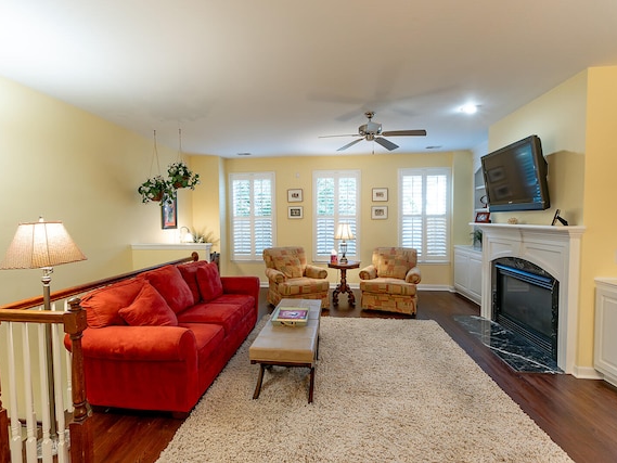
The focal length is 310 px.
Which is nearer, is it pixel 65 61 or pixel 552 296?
pixel 65 61

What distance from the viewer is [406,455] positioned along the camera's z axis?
193 centimetres

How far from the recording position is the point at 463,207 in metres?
6.01

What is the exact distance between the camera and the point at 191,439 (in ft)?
6.74

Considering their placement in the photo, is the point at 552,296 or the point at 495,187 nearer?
the point at 552,296

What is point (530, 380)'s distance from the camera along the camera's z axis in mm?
2874

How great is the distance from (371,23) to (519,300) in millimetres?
3574

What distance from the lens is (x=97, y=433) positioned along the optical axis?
215 cm

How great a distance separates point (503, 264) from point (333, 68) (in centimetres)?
328

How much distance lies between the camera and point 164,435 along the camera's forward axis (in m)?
2.13

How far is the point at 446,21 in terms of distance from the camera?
2.03 metres

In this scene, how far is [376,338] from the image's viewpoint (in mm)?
3770

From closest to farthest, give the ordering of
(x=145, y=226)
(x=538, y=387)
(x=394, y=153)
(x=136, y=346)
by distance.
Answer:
(x=136, y=346)
(x=538, y=387)
(x=145, y=226)
(x=394, y=153)

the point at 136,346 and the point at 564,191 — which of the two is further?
the point at 564,191

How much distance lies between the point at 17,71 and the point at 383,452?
4021 mm

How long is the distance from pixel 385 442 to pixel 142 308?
208cm

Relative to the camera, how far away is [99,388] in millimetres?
2304

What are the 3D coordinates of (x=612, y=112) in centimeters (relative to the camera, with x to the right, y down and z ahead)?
(268, -106, 283)

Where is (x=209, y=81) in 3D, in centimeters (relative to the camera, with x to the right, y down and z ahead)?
(-92, -139, 284)

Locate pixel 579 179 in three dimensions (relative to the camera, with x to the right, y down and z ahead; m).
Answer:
(2.48, -0.48, 2.92)

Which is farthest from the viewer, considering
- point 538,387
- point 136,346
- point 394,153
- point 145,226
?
point 394,153

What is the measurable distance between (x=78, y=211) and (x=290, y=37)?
3021 mm

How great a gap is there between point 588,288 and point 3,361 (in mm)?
5218
